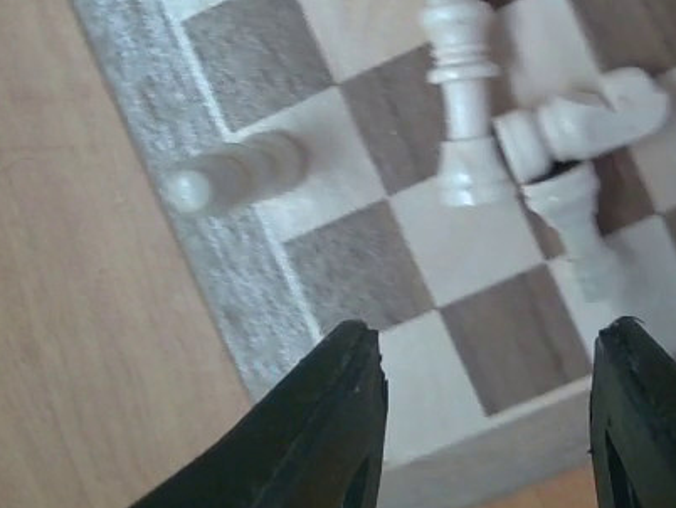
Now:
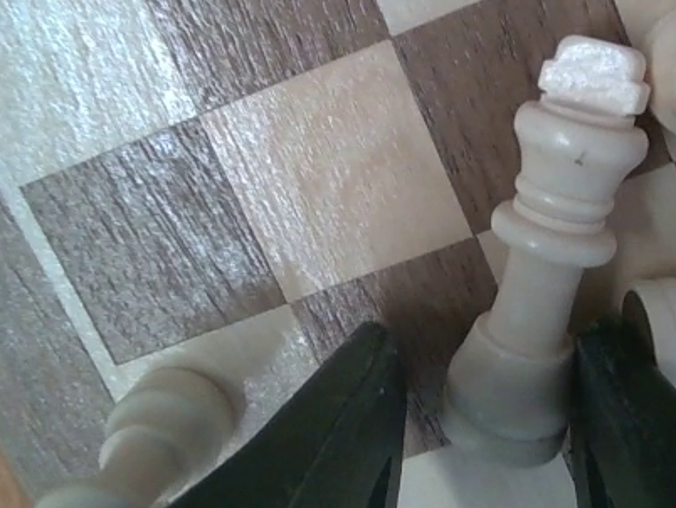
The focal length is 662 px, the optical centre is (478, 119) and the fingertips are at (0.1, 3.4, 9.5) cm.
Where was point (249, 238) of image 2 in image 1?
[312, 45]
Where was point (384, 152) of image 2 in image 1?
out of view
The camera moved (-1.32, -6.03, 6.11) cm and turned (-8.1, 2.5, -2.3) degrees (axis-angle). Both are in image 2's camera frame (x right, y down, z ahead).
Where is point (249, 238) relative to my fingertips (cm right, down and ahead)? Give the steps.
Same point in image 1: (312, 45)
Lens distortion: small
Without the rotation = (312, 45) rotated by (8.1, -2.5, 2.3) degrees = (281, -61)
Disparity in y = -61 - 238 = -299 px
Pixels from centre = -61 - 119 = -180 px
Depth = (focal length * move down - pixels from centre * move ahead) / disparity = (662 * (-6.03) - (-180) * 6.11) / (-299) = (-3991.86 - (-1099.8)) / (-299) = -2892.06 / (-299) = 9.7 cm
Right of the camera = (x - centre x) * depth / focal length = (249 - 478) * 9.7 / 662 = -3.4 cm
Down from the camera = (y - centre y) * depth / focal length = (238 - 119) * 9.7 / 662 = 1.7 cm
Offset = (right, down, depth) - fingertips = (-3.4, 1.7, 9.7) - (0.1, 3.4, 9.5) = (-3.5, -1.7, 0.2) cm
Between the fingers? maybe
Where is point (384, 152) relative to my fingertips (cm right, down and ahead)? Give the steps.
Same point in image 1: out of view, so can't triangulate
Depth ~ 9.3 cm
Right of the camera = (x - centre x) * depth / focal length = (384 - 478) * 9.3 / 662 = -1.3 cm
Down from the camera = (y - centre y) * depth / focal length = (152 - 119) * 9.3 / 662 = 0.5 cm
Offset = (right, down, depth) - fingertips = (-1.3, 0.5, 9.3) - (0.1, 3.4, 9.5) = (-1.4, -2.9, -0.2) cm
Between the fingers? no
